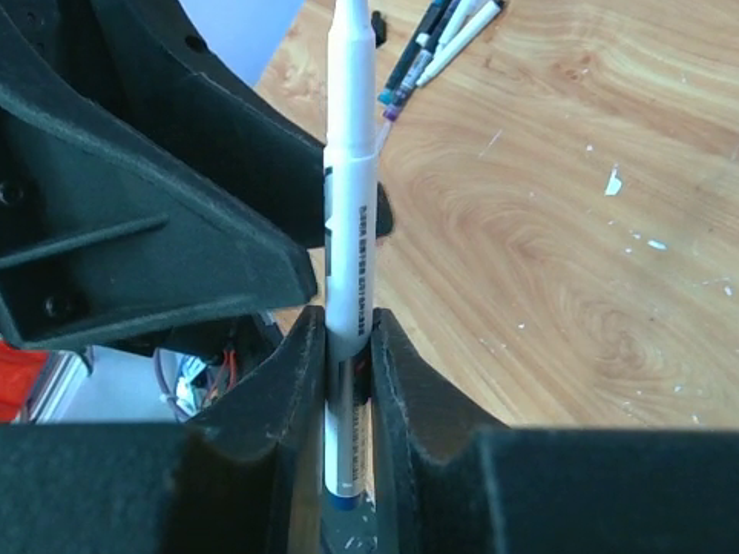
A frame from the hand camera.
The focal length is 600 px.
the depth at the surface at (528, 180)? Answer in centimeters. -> The camera is 34.4 cm from the surface at (528, 180).
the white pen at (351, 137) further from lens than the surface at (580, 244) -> no
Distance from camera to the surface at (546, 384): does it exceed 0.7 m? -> no
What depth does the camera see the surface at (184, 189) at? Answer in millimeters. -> Depth: 122 mm.
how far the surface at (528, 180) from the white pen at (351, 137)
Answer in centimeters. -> The distance is about 26.1 cm.
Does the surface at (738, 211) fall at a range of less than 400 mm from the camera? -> yes
